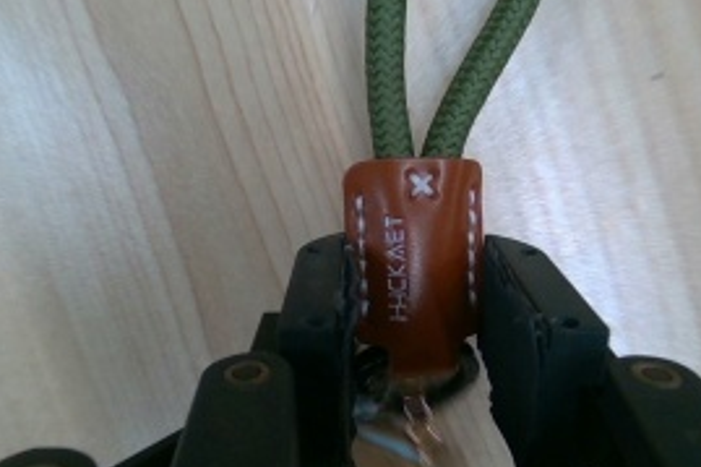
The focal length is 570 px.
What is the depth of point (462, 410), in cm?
12.7
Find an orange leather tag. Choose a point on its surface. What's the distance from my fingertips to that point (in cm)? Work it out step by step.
Where the fingertips would meet: pixel (413, 283), depth: about 11.2 cm
Orange leather tag: pixel (410, 196), depth: about 8.8 cm
Forward = object depth - fingertip depth = 8.8 - 11.2 = -2.4 cm
Right of the fingertips: about -0.2 cm
Down from the fingertips: about -1.5 cm
Total distance = sqrt(forward^2 + right^2 + down^2) = sqrt((-2.4)^2 + (-0.2)^2 + (-1.5)^2) = 2.8 cm
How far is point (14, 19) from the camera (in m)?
0.12
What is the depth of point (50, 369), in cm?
12.8
